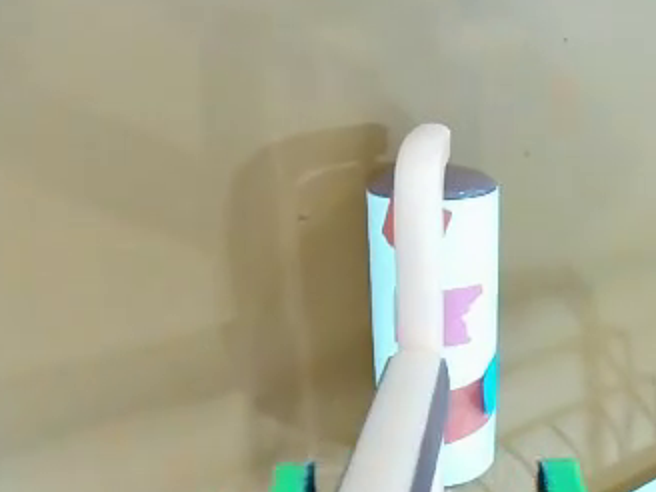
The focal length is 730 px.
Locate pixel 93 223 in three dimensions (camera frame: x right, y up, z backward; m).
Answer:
(-0.072, 0.008, -0.214)

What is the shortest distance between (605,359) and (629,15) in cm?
14.9

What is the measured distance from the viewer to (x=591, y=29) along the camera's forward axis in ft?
0.84

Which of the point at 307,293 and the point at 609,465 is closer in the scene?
the point at 307,293

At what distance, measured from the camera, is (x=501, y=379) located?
0.28 m

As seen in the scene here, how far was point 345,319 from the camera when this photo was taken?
0.25 metres

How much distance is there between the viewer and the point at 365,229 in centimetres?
24.7

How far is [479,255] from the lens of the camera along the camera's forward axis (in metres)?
0.20

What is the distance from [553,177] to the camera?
267 millimetres

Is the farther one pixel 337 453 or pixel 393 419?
pixel 337 453

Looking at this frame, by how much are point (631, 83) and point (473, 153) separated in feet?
0.26

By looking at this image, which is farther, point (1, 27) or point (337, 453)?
point (337, 453)

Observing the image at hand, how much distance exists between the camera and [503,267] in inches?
10.62

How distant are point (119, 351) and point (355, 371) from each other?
0.09 metres

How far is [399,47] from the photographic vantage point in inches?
9.21

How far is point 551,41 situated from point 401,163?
0.11m

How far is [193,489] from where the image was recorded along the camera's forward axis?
24.7cm

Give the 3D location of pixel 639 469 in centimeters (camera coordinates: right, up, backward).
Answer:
(15.6, -11.2, -32.9)

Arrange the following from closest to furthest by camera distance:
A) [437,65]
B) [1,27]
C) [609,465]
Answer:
[1,27]
[437,65]
[609,465]

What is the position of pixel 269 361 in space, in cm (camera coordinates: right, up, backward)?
(-2.1, -3.9, -24.6)

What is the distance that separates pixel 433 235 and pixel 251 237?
8.1 centimetres

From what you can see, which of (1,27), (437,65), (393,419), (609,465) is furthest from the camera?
(609,465)
